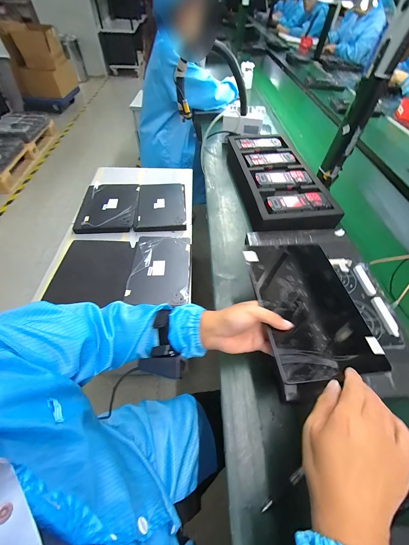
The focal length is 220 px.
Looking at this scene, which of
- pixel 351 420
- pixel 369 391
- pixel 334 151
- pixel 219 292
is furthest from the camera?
pixel 334 151

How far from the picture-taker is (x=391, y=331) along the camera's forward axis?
412 mm

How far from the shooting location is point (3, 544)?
159mm

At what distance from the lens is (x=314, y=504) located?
21.8cm

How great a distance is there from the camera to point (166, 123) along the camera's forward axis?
3.572 ft

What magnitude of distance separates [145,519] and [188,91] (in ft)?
4.10

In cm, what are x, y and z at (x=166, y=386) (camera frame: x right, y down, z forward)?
(-17.9, 53.0, 103.0)

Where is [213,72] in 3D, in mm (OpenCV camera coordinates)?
(62, -1439, 1587)

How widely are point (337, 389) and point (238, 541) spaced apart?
0.23 meters

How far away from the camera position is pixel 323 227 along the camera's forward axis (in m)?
0.58

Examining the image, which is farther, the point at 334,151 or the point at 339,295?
the point at 334,151

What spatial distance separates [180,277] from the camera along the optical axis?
613mm

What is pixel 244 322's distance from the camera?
32.8cm

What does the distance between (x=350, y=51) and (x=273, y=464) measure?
104.74 inches

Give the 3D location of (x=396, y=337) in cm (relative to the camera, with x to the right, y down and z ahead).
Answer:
(35.5, 12.0, 40.8)

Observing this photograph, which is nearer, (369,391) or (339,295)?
(369,391)

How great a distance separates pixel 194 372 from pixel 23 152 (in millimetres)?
2170

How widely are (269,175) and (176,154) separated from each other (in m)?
0.68

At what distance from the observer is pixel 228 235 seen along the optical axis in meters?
0.61

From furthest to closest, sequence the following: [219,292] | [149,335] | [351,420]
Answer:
1. [219,292]
2. [149,335]
3. [351,420]

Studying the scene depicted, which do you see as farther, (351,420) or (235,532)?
(235,532)

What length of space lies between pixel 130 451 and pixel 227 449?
19.1 cm

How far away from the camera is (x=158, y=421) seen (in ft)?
1.66
